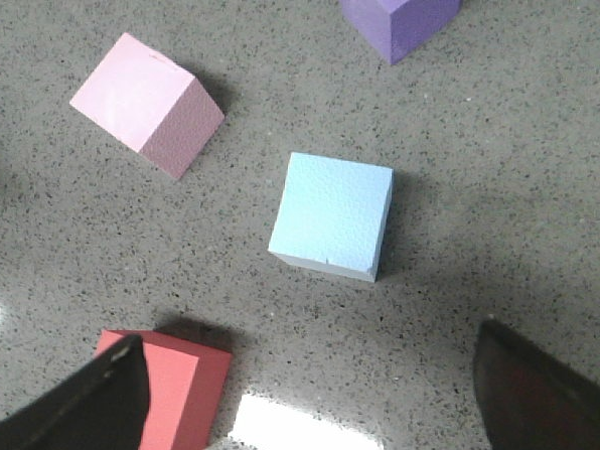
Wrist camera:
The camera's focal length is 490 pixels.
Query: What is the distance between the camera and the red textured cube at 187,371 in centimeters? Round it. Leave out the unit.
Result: 27
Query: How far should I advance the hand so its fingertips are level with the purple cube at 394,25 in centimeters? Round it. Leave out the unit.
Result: 24
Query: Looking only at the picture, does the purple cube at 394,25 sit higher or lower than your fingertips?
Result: higher
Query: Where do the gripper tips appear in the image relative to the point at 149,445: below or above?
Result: above
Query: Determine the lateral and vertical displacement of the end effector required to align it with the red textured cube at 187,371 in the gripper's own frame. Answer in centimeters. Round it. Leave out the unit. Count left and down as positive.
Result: [7, 10]
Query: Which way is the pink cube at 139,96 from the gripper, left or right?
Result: left
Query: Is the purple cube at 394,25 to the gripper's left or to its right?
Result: right
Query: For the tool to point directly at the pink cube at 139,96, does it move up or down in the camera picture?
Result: up
